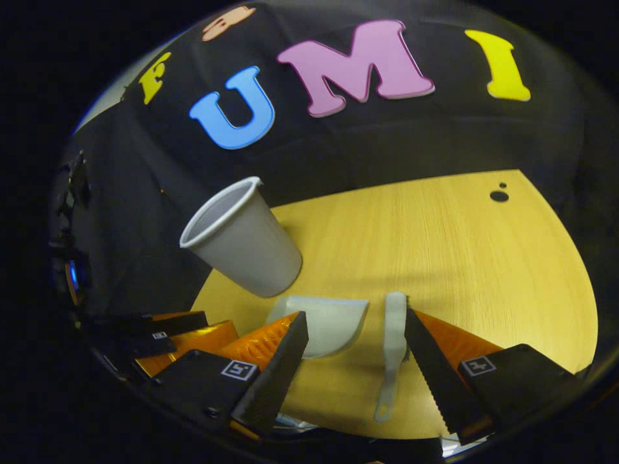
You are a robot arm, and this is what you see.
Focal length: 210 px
Input: Estimate the true distance between the spot at 244,301 and the spot at 463,370. Measure in m. Digits only.
Output: 0.549
Input: Tell me how far into the scene the spot at 202,223 sits, measured from the camera. Measure in m. Digits only.
Output: 0.448
Input: Tell me the distance between the camera and the spot at 244,301. Measure in m. Digits only.
Output: 0.518
Input: What's the straight distance from the spot at 445,192 over to the spot at 202,223 (m)? Digits only.
Output: 0.653
Input: closer to camera: the spot at 463,370 or the spot at 209,127?
Output: spot at 463,370
